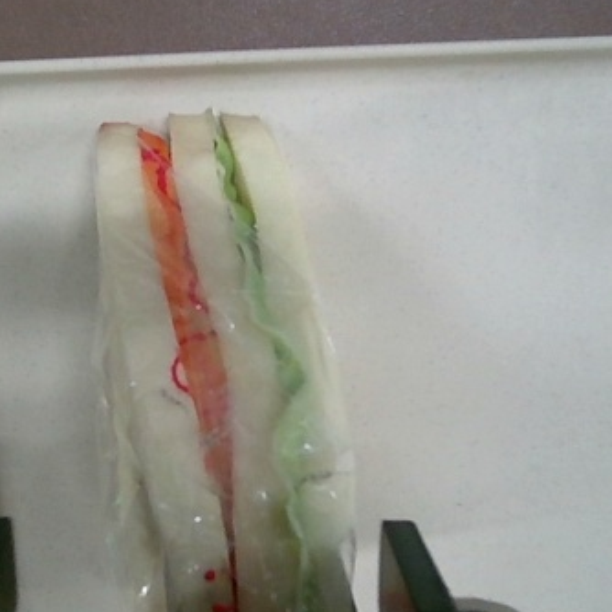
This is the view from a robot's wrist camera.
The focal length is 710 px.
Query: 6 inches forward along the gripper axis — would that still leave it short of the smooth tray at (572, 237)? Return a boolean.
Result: False
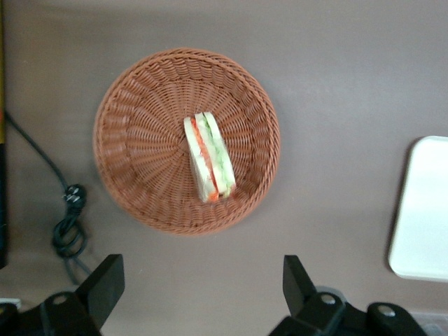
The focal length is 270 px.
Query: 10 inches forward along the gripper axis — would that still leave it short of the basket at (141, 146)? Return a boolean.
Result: True
